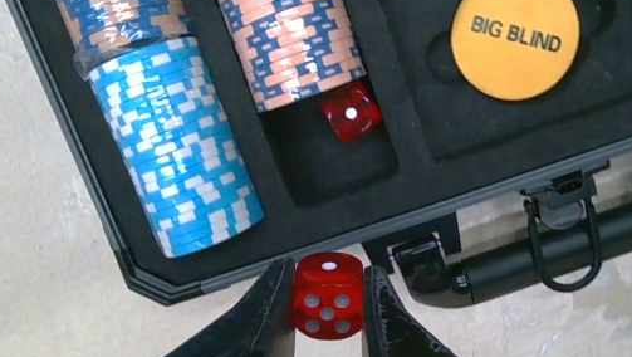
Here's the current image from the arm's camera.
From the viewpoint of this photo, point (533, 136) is 18.7 cm away.
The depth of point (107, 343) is 26.9 cm.
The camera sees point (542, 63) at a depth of 19.8 cm.
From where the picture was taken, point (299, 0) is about 16.8 cm away.
